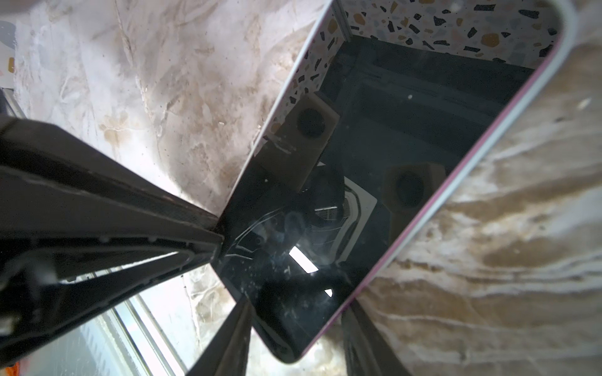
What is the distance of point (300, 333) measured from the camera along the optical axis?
0.303 ft

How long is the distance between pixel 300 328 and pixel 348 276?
3.2 cm

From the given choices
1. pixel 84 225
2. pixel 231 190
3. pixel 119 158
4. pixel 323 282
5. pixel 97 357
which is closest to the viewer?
pixel 84 225

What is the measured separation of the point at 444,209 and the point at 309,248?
0.054 meters

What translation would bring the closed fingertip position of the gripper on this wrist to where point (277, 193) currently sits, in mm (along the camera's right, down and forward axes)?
(-8, -47, 8)

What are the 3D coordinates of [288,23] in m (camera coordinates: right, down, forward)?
(-0.005, -0.075, 0.104)

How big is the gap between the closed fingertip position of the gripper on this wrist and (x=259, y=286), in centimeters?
2.0

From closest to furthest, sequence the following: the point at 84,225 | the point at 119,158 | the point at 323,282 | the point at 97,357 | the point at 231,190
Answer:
the point at 84,225 → the point at 323,282 → the point at 231,190 → the point at 119,158 → the point at 97,357

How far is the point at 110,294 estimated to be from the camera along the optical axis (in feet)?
0.286

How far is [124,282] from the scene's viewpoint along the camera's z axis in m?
0.091

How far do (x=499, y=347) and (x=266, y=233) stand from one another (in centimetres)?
9.4

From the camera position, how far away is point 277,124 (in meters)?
0.105

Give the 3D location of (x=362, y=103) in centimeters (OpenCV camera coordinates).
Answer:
(2.7, -3.2, 8.7)

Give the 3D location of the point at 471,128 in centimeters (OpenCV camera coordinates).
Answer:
(5.8, -1.8, 7.0)

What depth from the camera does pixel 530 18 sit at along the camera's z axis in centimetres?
6.3

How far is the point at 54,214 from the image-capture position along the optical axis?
6.0 centimetres

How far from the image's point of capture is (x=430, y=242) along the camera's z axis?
0.262 feet

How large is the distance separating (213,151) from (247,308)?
0.289 ft

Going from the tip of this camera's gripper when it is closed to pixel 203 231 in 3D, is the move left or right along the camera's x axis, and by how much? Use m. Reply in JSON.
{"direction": "left", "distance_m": 0.044}

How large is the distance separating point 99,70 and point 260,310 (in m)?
0.257

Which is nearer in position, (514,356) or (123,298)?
(514,356)

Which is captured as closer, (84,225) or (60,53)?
(84,225)

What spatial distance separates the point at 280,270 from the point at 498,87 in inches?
4.04

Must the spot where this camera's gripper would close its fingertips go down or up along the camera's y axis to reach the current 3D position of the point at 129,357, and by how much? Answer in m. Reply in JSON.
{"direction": "down", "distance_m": 0.102}

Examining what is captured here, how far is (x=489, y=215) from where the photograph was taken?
2.80 inches

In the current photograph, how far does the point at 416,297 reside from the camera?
8.3cm

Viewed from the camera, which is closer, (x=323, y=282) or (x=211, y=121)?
(x=323, y=282)
